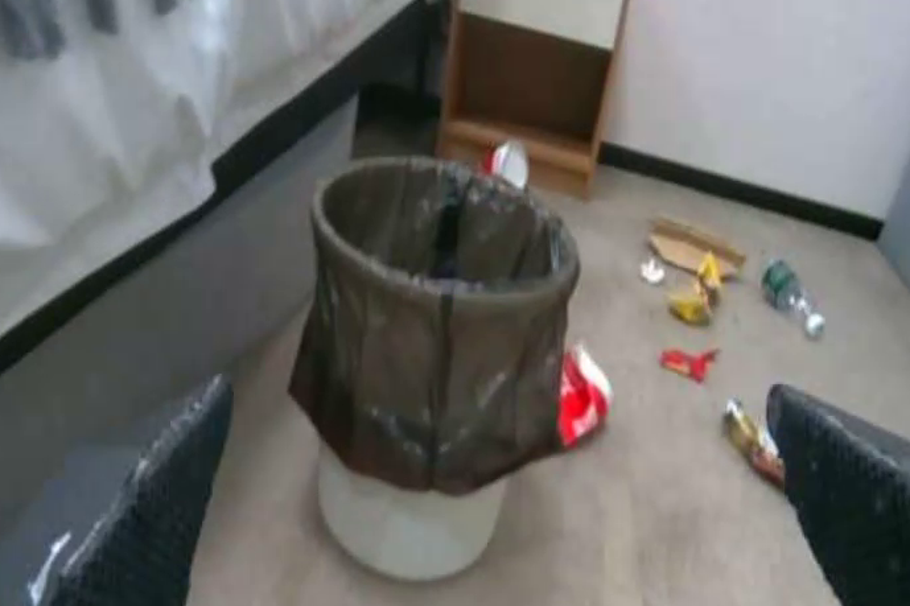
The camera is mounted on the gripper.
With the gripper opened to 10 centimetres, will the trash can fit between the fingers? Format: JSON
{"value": false}
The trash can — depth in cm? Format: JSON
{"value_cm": 52.6}
